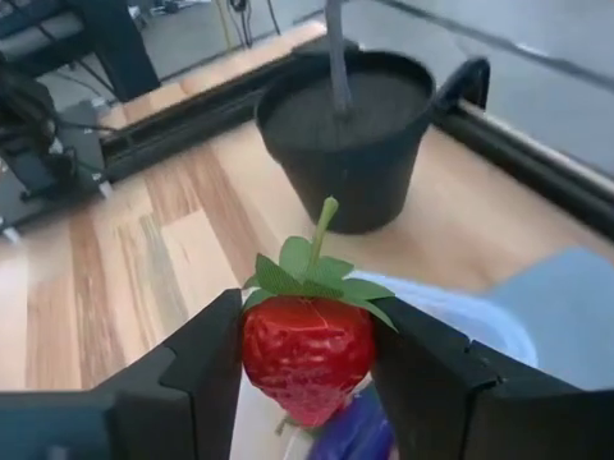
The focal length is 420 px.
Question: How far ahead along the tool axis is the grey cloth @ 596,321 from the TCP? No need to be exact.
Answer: 94mm

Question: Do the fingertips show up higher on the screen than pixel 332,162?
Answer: no

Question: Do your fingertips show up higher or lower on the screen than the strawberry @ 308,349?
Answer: higher

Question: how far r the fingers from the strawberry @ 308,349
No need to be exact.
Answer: 24mm

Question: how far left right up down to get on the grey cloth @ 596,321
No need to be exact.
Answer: 167mm right, 66mm down

